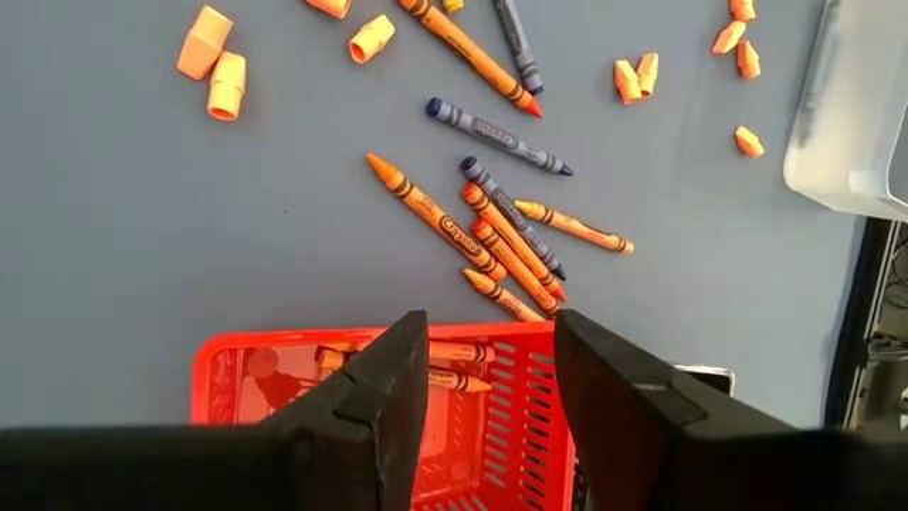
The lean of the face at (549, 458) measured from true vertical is 6°.
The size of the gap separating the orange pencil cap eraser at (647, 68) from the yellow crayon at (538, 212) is 3.2 inches.
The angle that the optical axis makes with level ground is 61°.
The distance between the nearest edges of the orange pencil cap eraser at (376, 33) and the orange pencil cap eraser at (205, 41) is 1.7 inches.
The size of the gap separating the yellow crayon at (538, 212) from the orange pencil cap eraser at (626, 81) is 2.9 inches.
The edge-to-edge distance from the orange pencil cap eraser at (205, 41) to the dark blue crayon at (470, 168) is 4.3 inches.
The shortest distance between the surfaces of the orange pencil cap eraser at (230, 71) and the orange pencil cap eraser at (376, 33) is 1.6 inches.
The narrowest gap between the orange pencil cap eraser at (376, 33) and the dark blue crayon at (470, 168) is 2.4 inches.
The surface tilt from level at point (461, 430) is 4°.
